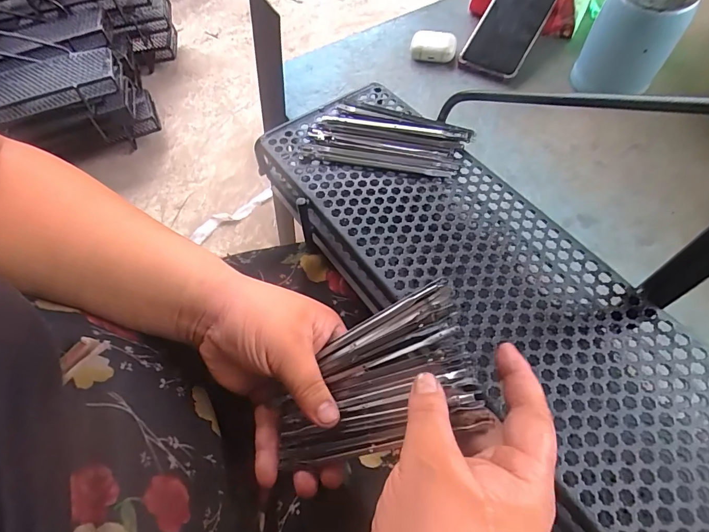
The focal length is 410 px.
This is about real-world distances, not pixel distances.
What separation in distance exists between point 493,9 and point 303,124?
0.357 meters

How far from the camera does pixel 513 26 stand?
21.38 inches

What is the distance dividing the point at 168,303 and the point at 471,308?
20.9 cm

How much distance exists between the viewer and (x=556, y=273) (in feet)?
1.006

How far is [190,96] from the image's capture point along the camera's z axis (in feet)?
3.889

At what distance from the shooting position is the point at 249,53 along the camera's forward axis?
1.230 meters

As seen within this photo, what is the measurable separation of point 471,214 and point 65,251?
0.965 feet

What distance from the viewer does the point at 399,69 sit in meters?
0.547

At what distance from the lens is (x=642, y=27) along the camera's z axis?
427 mm

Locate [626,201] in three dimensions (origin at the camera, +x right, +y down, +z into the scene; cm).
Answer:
(28.7, -6.8, 43.7)

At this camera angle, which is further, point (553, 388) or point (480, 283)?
point (480, 283)

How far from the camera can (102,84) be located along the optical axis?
93.1 cm

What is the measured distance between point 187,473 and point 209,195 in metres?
0.885

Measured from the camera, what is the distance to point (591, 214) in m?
0.434

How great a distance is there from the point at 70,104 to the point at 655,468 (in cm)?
119.0

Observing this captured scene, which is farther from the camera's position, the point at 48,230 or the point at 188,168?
the point at 188,168

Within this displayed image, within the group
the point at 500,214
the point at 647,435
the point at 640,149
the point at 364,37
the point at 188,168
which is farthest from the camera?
the point at 188,168

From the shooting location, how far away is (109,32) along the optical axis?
104.4 centimetres

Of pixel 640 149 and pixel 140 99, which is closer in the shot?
pixel 640 149

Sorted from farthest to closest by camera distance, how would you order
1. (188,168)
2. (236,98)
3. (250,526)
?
(236,98) → (188,168) → (250,526)

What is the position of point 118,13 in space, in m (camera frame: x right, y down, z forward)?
(-0.627, -0.669, 1.087)

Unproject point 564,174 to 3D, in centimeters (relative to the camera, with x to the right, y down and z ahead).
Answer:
(23.5, -10.2, 46.3)

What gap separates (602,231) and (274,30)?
0.396 metres
